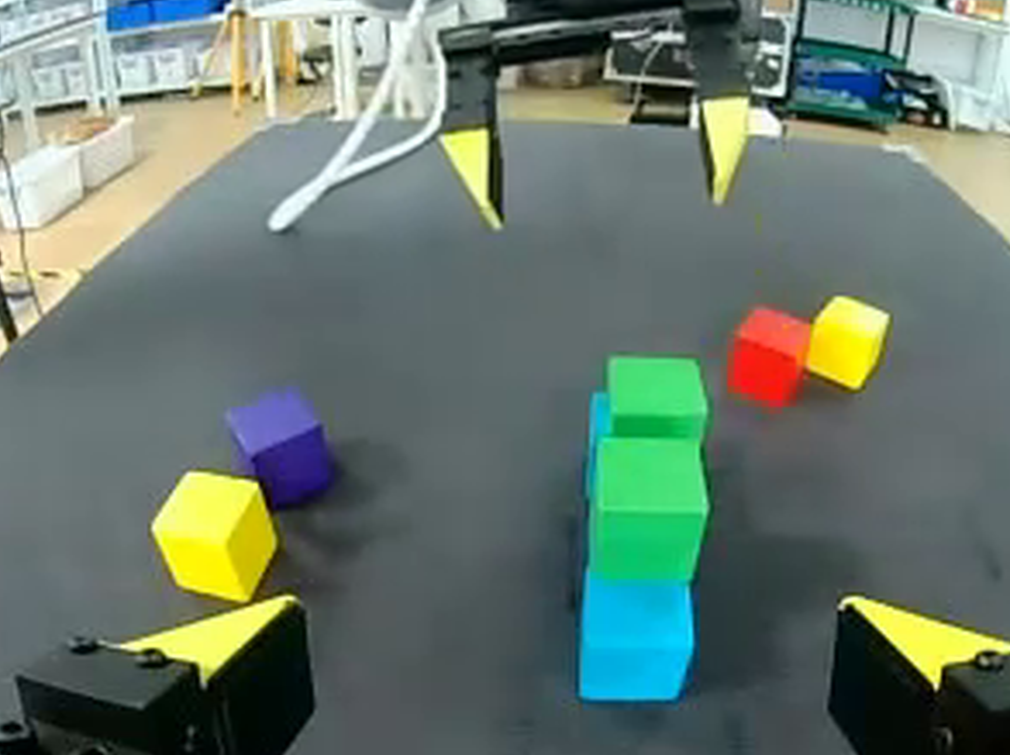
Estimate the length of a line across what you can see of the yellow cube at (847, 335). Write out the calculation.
True size: about 4.2 cm
Opposite edges: (831, 384), (859, 302)
Apparent size = sqrt((859 - 831)^2 + (384 - 302)^2) = 87 px
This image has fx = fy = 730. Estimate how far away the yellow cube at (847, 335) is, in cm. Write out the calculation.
Distance from the camera = focal length * true size / apparent size = 730 * 4.2 / 87 = 35.2 cm
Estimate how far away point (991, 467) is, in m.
0.29
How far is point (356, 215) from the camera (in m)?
0.48
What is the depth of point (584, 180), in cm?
55.5
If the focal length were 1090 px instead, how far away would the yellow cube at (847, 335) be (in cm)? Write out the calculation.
Distance from the camera = focal length * true size / apparent size = 1090 * 4.2 / 87 = 52.6 cm
